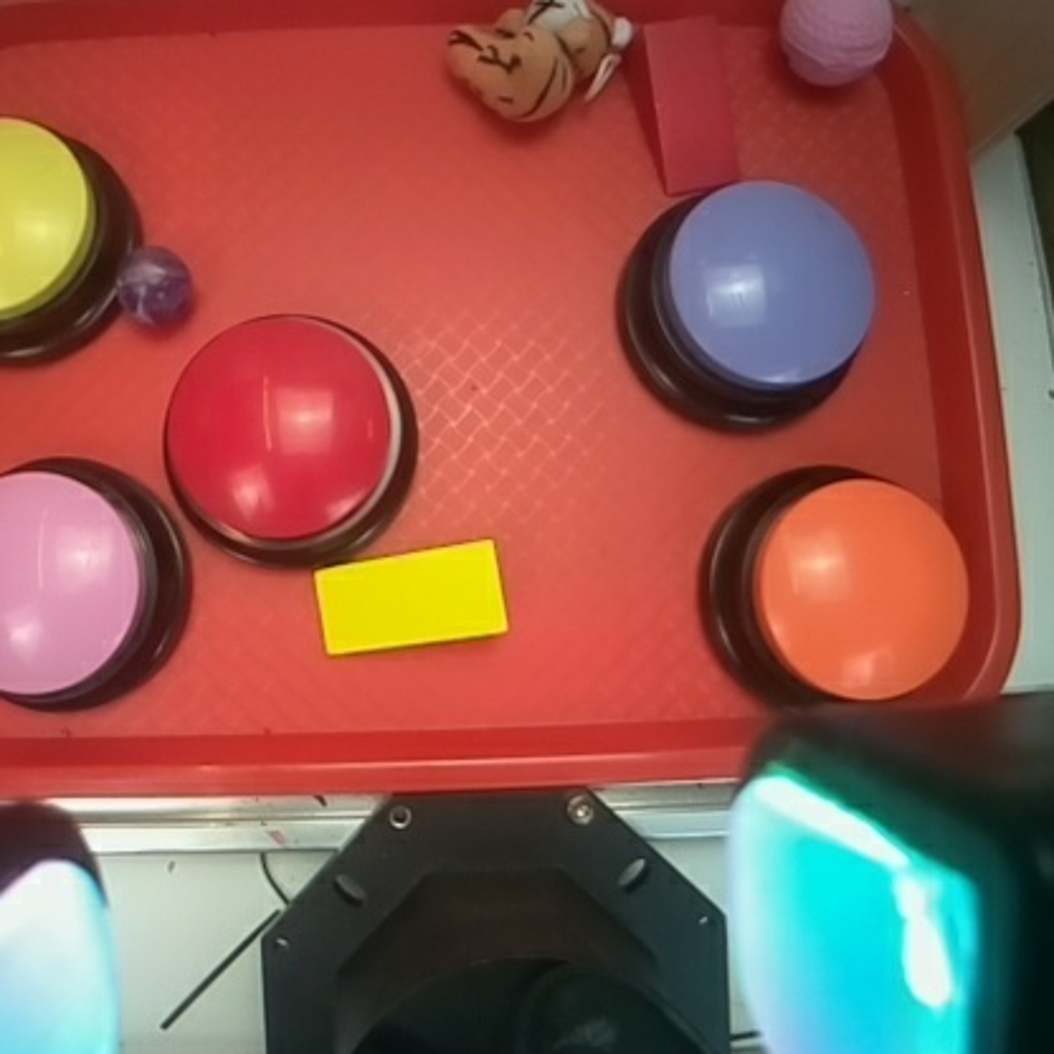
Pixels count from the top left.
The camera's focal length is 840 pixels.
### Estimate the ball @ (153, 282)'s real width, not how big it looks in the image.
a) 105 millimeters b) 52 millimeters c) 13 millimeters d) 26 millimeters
d

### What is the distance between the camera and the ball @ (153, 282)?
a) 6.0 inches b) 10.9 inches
b

